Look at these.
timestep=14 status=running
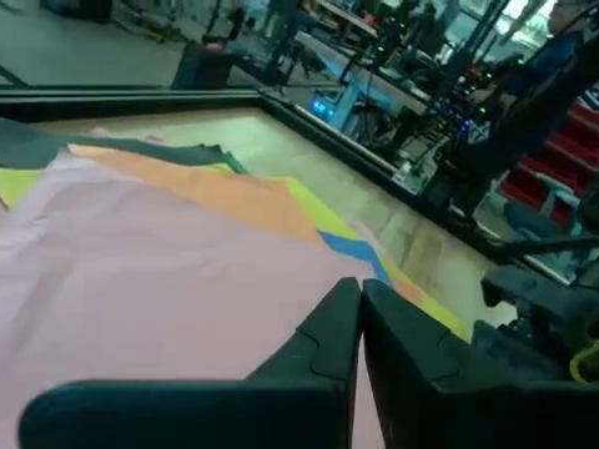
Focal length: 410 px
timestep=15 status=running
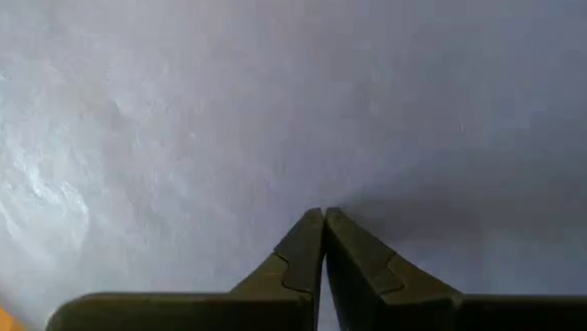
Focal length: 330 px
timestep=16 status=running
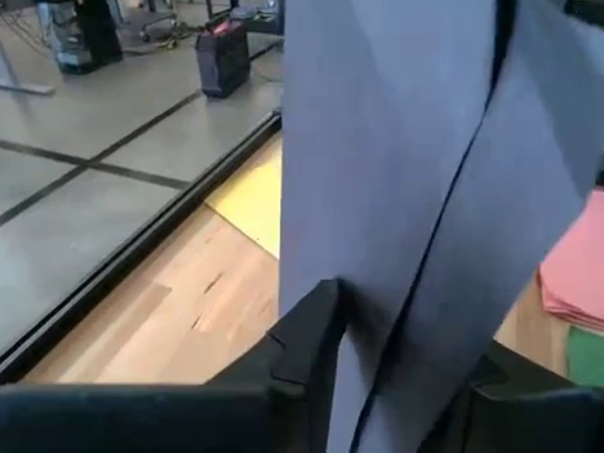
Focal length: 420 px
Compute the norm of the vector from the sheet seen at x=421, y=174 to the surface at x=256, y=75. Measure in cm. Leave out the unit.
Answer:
360.0
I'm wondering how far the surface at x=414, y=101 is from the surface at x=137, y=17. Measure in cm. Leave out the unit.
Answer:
480.2
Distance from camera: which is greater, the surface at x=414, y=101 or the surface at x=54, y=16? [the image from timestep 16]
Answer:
surface at x=54, y=16
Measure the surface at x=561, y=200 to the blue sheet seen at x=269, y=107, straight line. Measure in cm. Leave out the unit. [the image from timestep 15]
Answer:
8.0
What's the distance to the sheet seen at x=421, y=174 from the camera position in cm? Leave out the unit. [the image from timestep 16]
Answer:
7.5
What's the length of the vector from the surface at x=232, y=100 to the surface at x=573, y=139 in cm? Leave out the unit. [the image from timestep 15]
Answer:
9.0
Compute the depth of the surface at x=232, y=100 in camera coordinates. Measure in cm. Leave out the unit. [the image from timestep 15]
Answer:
10.1
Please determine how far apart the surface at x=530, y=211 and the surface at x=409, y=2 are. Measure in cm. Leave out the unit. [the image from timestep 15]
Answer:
6.2
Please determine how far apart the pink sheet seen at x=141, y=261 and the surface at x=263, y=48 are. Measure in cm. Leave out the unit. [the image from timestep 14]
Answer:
366.0
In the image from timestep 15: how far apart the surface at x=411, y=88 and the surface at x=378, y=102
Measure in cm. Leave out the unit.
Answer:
0.9
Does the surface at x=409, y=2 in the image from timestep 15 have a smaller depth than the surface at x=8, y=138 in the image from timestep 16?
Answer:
yep
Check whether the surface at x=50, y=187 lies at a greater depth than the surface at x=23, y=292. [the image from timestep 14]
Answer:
yep
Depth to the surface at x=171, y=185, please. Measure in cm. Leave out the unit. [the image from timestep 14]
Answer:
40.4
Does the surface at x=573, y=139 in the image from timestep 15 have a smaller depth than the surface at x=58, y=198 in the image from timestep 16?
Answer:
yep
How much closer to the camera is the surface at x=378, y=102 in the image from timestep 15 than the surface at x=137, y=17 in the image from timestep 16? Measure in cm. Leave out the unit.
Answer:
403.5
